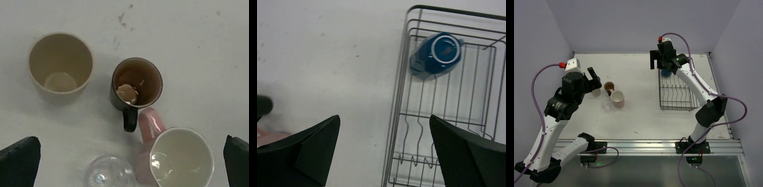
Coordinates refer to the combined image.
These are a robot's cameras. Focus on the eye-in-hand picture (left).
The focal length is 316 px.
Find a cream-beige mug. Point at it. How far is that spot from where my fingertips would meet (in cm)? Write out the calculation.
Where the fingertips would meet: at (129, 159), depth ≈ 14.8 cm
Cream-beige mug: at (60, 66), depth ≈ 45.1 cm
Forward = object depth - fingertip depth = 45.1 - 14.8 = 30.3 cm
Right of the fingertips ≈ -11.4 cm
Down from the fingertips ≈ -8.3 cm
Straight-line distance = √(forward² + right² + down²) = √(30.3² + (-11.4)² + (-8.3)²) = 33.4 cm
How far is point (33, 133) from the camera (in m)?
0.442
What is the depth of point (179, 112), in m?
0.509
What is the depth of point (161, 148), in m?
0.413
